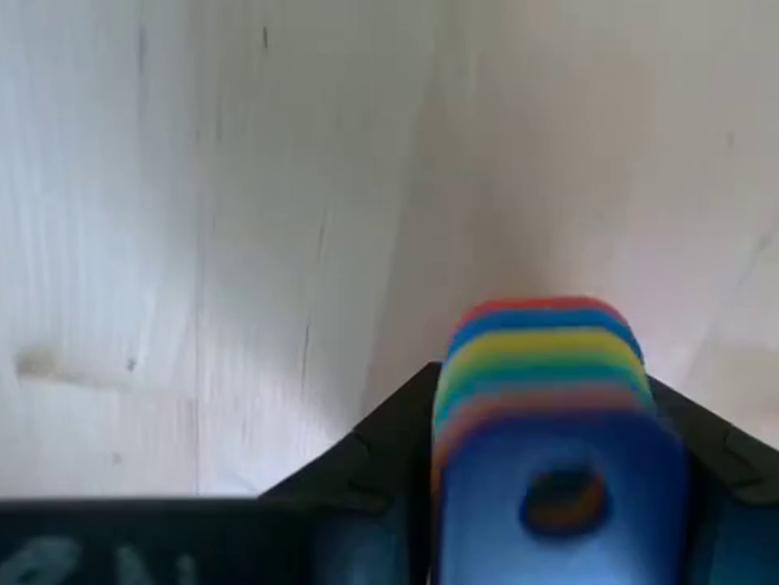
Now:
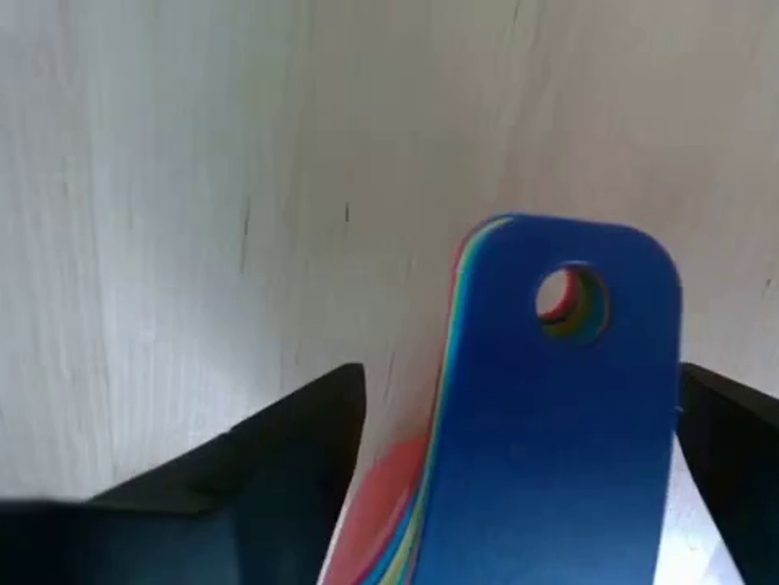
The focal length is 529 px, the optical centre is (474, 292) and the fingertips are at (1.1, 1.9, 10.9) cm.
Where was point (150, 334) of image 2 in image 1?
[36, 186]
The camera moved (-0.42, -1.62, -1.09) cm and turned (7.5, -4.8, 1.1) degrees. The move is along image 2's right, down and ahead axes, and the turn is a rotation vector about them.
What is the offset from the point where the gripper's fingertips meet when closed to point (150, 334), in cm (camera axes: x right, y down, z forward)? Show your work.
Same point in image 1: (36, 186)
Lens distortion: small
Without the rotation = (36, 186) rotated by (-7.5, 4.8, -1.1) degrees = (111, 268)
Parallax in y = 268 − 334 = -66 px
Pixels from centre = 268 − 292 = -24 px
Depth = (focal length × move down − pixels from centre × move ahead) / parallax = (529 × (-1.62) − (-24) × (-1.09)) / (-66) = (-856.98 − 26.16) / (-66) = -883.14 / (-66) = 13.4 cm
Right of the camera = (x − centre x) × depth / focal length = (150 − 474) × 13.4 / 529 = -8.2 cm
Down from the camera = (y − centre y) × depth / focal length = (334 − 292) × 13.4 / 529 = 1.1 cm
From the fingertips = (right, down, depth) − fingertips = (-8.2, 1.1, 13.4) − (1.1, 1.9, 10.9) = (-9.3, -0.8, 2.5) cm
Would the fingertips close on that exact spot? no
